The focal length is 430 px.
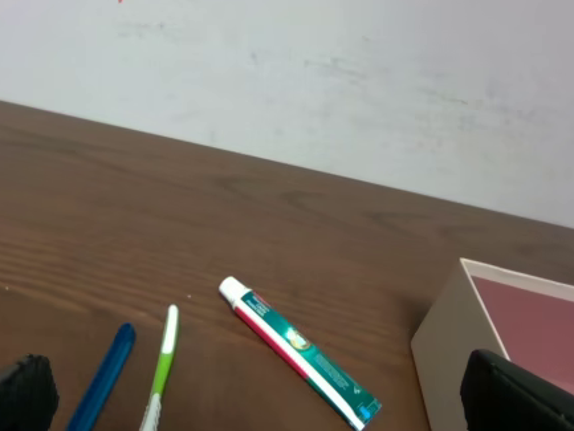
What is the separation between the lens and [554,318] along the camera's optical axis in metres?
0.339

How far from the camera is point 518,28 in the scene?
0.532 metres

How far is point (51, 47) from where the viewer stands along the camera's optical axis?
1.757 feet

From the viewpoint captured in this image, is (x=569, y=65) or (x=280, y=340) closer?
(x=280, y=340)

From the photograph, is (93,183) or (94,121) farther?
(94,121)

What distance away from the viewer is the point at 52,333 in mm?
278

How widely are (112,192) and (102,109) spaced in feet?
0.646

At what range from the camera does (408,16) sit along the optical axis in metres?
0.522

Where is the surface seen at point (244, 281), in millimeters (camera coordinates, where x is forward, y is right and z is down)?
(378, -38, 59)

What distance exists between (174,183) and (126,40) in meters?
0.203

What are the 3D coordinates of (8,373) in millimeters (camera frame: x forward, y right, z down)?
(75, -52, 29)

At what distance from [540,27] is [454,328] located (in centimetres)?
41.8

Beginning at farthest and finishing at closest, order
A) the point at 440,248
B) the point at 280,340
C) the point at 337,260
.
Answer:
1. the point at 440,248
2. the point at 337,260
3. the point at 280,340

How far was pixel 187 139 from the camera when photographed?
60.3 centimetres

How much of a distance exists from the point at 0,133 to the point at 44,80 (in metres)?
0.108

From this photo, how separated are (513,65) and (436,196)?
19.4 cm

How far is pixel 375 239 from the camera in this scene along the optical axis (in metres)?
0.502

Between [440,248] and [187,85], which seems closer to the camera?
[440,248]

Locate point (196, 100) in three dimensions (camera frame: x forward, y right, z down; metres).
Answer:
(0.574, -0.122, -0.155)

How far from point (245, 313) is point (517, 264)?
0.373 m

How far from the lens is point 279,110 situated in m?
0.582

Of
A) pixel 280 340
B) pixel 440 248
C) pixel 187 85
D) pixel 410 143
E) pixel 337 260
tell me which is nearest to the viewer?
pixel 280 340

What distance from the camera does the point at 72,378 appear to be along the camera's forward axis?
0.256m
